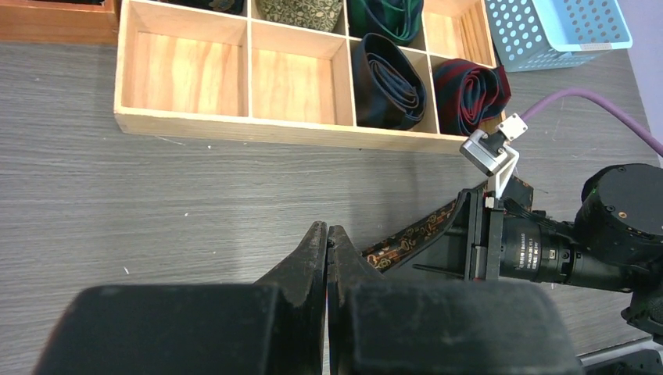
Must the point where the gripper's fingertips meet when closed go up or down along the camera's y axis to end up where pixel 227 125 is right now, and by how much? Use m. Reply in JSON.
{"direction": "up", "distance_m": 0.078}

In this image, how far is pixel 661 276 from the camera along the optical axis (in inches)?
9.55

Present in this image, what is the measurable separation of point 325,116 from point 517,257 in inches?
9.61

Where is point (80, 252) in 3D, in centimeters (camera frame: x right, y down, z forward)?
(-21.6, 5.4, 28.7)

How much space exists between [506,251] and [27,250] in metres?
0.392

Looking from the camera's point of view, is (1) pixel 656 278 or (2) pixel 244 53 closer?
(1) pixel 656 278

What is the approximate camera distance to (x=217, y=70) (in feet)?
1.184

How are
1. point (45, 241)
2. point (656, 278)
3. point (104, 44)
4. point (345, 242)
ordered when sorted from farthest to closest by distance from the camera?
1. point (104, 44)
2. point (45, 241)
3. point (656, 278)
4. point (345, 242)

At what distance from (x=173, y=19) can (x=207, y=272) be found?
24.8 cm

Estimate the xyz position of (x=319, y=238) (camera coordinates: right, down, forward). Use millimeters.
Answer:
(-4, 18, 122)

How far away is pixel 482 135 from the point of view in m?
0.308

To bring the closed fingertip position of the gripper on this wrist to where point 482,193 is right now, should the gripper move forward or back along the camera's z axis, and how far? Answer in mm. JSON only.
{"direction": "forward", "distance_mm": 135}

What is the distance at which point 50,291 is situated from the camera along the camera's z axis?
0.275m

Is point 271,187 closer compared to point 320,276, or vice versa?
point 320,276

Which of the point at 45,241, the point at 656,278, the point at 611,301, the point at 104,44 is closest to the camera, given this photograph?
the point at 656,278

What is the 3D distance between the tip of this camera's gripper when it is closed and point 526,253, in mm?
203

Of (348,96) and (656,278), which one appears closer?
(656,278)

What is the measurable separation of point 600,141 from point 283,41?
570mm

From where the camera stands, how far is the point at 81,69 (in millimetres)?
318

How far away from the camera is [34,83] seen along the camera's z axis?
11.85 inches

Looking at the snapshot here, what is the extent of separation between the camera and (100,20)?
0.298 meters

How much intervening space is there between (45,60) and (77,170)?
4.29 inches

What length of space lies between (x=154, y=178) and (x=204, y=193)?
4.7 cm

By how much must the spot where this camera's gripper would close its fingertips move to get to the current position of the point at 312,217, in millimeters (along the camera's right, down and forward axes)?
(-18, 12, 219)

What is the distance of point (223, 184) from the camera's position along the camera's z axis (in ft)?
1.121

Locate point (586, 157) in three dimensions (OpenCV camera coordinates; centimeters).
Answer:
(42.8, -5.4, 55.9)

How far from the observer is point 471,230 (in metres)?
0.279
